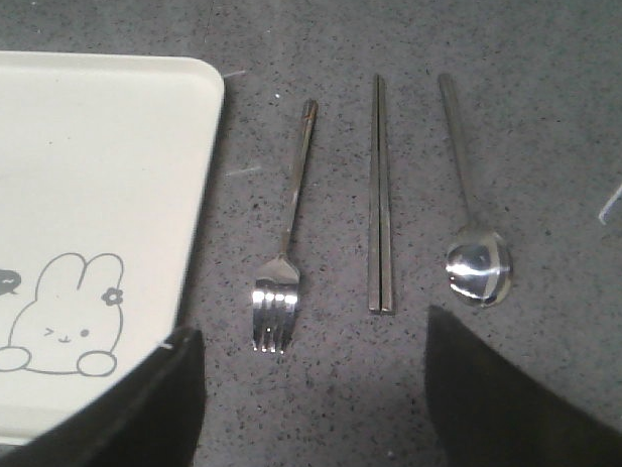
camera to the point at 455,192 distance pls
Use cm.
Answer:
31.7 centimetres
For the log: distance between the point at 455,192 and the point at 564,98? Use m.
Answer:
0.122 metres
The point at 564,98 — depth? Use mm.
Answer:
359 millimetres
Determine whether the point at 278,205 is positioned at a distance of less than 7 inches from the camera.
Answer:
no
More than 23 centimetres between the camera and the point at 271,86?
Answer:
yes
